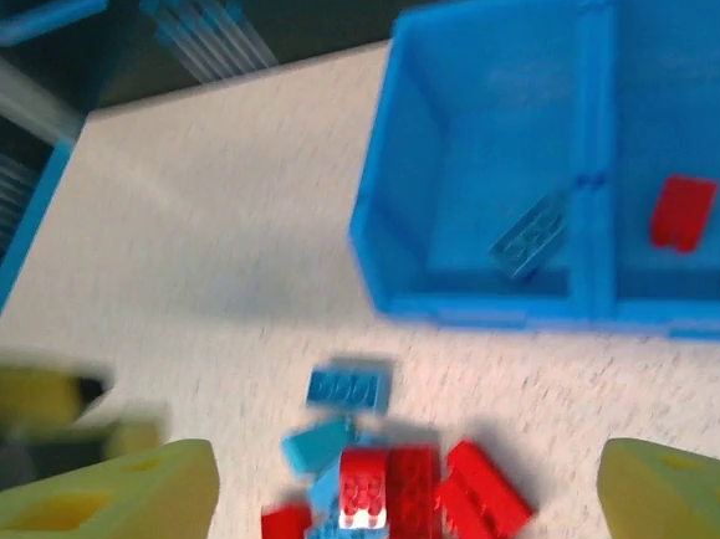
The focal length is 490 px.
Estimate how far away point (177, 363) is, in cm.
49.8
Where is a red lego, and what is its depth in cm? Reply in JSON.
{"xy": [684, 208], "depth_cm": 32.4}
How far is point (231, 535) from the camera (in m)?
0.40
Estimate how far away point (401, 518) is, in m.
0.33
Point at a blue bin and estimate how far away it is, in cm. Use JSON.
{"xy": [592, 90], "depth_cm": 29.7}
